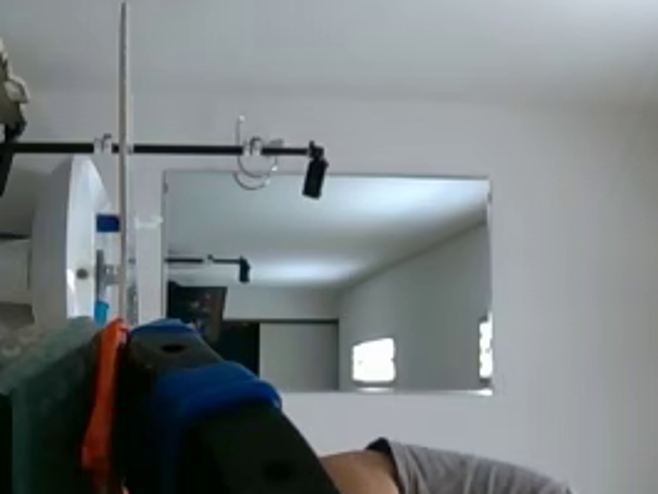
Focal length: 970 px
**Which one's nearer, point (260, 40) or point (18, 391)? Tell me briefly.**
Looking at point (260, 40) and point (18, 391), what sits nearer the lens is point (18, 391).

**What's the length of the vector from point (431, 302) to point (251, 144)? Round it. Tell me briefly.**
The straight-line distance between point (431, 302) and point (251, 144) is 1.1 metres.

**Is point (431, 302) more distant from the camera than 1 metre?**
Yep.

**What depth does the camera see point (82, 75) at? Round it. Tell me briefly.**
From the lens, point (82, 75) is about 2.4 metres away.

